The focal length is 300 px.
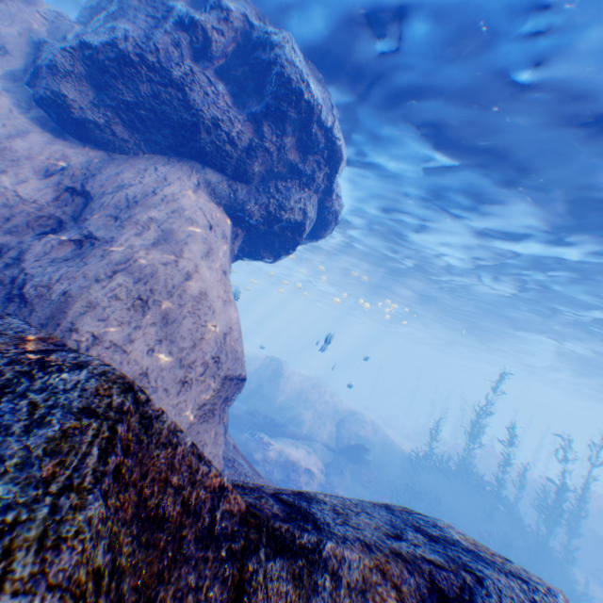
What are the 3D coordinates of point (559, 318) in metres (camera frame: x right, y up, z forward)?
(14.82, -1.00, 17.34)

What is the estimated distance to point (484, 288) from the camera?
687 inches

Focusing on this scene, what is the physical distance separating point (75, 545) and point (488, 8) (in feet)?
27.3

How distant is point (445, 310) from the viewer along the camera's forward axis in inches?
994

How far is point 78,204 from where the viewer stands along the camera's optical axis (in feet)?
18.0

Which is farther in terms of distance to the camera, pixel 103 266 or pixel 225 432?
pixel 225 432

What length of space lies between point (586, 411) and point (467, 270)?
183 ft

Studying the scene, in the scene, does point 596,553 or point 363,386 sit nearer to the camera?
point 596,553

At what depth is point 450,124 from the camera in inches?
309

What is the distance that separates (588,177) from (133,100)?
10759 mm

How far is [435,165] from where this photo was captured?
9477 millimetres

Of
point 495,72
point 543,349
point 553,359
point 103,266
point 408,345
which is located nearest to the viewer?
point 103,266

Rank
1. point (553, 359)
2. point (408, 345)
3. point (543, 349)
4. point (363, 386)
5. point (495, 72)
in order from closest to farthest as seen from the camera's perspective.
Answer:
1. point (495, 72)
2. point (543, 349)
3. point (553, 359)
4. point (408, 345)
5. point (363, 386)

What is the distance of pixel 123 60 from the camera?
5.39 m

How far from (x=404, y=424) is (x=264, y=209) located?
148 feet

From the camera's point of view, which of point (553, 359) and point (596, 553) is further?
point (553, 359)

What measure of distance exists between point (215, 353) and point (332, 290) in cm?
3216

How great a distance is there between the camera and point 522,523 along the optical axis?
1542 cm

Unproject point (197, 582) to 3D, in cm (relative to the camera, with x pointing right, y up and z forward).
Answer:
(-42, -114, 122)

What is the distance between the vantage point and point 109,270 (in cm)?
448

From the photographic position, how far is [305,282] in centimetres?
3862

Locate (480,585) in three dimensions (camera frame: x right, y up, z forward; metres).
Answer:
(0.96, -1.52, 1.62)

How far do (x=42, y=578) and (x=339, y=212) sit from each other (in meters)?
8.81
